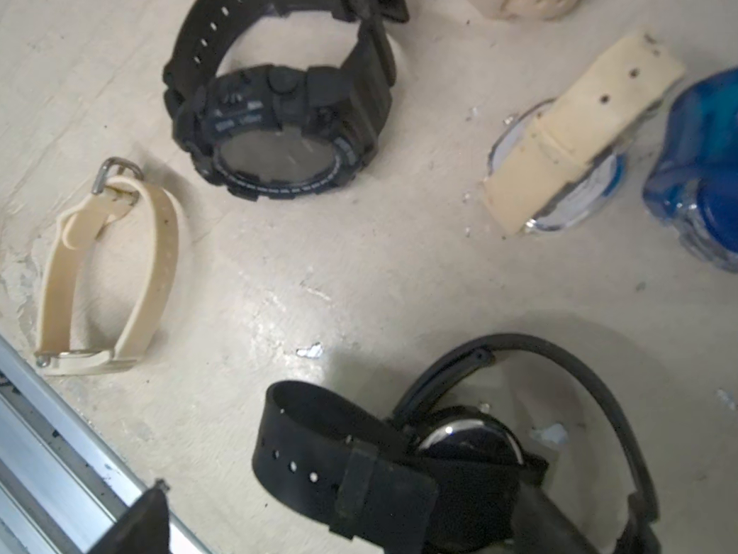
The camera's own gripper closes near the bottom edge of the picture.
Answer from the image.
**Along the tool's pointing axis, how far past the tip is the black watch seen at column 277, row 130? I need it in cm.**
I'd say 6.8 centimetres.

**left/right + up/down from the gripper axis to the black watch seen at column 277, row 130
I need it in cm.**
You'd move 1.9 centimetres left and 5.7 centimetres up.

